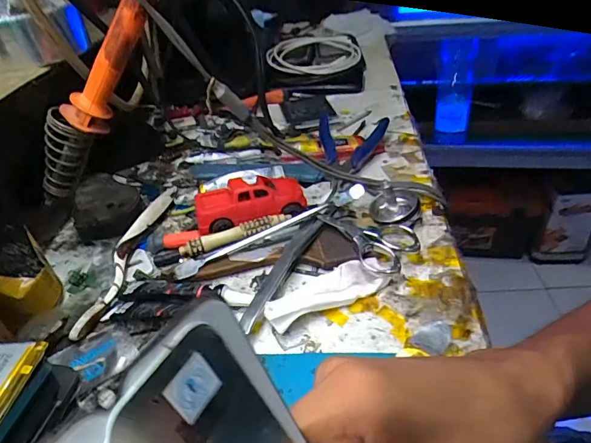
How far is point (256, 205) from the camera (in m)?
0.359
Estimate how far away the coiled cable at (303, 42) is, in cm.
68.4
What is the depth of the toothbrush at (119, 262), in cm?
36.3
